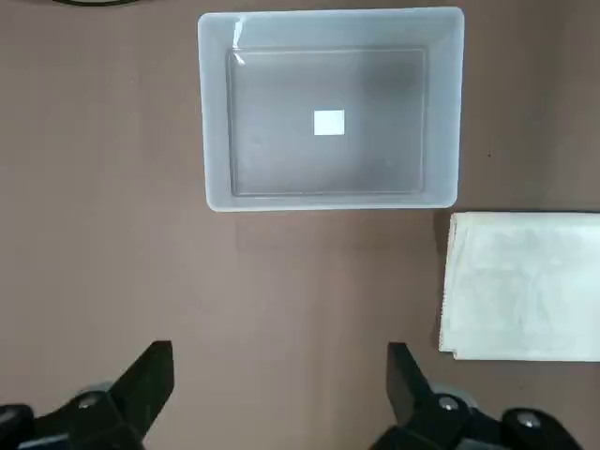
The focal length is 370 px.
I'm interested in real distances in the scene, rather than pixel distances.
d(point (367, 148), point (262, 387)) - 0.43 metres
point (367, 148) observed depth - 0.56 metres
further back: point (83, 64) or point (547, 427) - Point (83, 64)
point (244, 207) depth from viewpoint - 0.49 metres
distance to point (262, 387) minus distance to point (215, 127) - 0.12 metres
